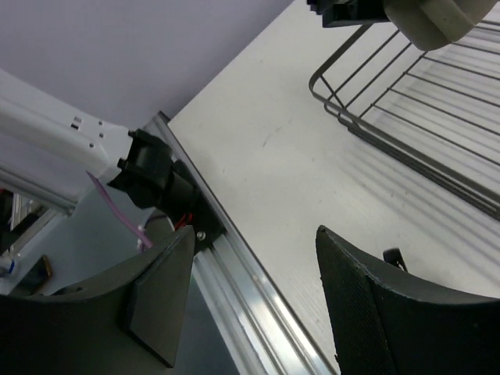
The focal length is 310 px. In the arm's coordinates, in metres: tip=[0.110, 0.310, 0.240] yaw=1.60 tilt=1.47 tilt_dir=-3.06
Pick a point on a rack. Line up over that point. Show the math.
Rack: pixel (424, 107)
Spot straight below the gripper: (363, 314)
Error right in the picture ≈ 0.123 m
Error up in the picture ≈ 0.234 m
Picture right, in the arm's axes = (cos(yaw), sin(yaw)) = (cos(1.60), sin(1.60)) = (-0.029, 1.000)
Picture up, in the arm's axes = (-sin(yaw), cos(yaw)) = (-1.000, -0.029)
Move = error right · picture right + error up · picture up = 0.123 · (-0.029, 1.000) + 0.234 · (-1.000, -0.029) = (-0.238, 0.116) m
New position = tip + move = (0.110, 0.310) + (-0.238, 0.116) = (-0.128, 0.426) m
Length of the move = √((-0.238)² + 0.116²) = 0.265 m
Lined up already (within 0.02 m)? 0.265 ≥ 0.02, so no
